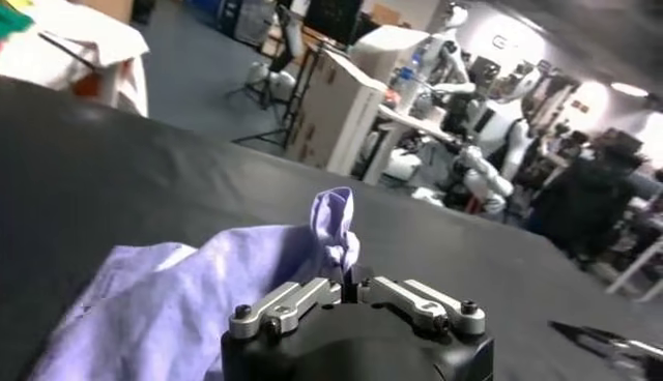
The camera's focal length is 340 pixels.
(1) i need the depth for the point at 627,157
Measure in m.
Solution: Somewhere near 2.702 metres.
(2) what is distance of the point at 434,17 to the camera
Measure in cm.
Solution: Roughly 620.1 centimetres from the viewpoint.
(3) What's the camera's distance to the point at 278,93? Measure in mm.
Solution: 3648 millimetres.
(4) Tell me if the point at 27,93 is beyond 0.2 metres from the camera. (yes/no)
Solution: yes
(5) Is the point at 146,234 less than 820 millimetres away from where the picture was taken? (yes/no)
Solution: yes
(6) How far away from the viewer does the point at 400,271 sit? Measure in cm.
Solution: 49.4 centimetres or so.
